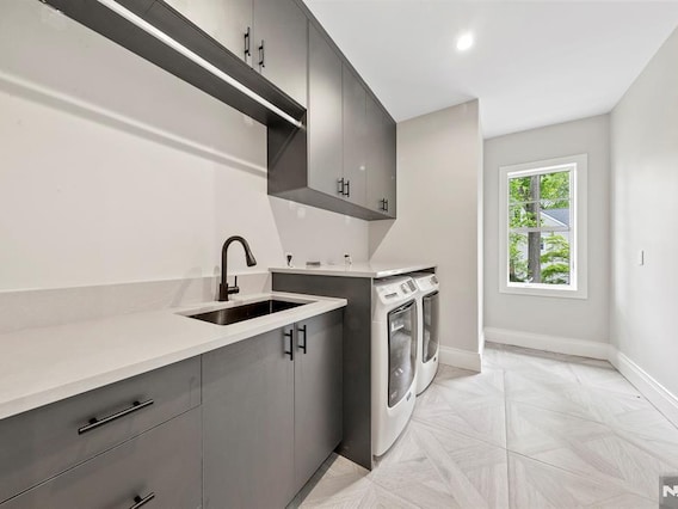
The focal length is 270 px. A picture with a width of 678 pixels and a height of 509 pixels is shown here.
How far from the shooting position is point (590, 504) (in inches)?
47.0

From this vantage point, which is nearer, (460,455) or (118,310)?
(118,310)

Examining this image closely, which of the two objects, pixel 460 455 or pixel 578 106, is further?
pixel 578 106

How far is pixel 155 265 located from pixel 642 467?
2746 millimetres

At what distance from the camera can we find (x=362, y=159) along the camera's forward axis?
2397mm

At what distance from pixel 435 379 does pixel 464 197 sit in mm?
1748

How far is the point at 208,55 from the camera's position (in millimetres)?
1319

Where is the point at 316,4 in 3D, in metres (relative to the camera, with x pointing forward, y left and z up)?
(1.67, 0.13, 1.51)

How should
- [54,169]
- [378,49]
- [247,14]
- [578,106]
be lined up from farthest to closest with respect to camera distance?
[578,106] > [378,49] > [247,14] > [54,169]

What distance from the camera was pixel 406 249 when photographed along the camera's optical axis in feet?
9.95

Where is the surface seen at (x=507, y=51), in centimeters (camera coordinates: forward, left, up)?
(198, -127, 151)

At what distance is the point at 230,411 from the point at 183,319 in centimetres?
42

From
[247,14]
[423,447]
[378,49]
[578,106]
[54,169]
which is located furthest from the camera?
[578,106]

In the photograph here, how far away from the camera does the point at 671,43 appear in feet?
5.80

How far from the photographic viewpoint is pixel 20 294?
102cm

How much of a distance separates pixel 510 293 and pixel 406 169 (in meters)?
2.03

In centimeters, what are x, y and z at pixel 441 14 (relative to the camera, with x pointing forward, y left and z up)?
(169, -65, 150)

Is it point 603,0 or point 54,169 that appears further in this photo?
point 603,0

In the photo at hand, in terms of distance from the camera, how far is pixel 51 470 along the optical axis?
624 mm

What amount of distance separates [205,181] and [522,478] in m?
2.31

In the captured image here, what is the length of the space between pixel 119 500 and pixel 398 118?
11.0ft

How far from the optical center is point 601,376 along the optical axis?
2.42m

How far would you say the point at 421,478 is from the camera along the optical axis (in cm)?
139
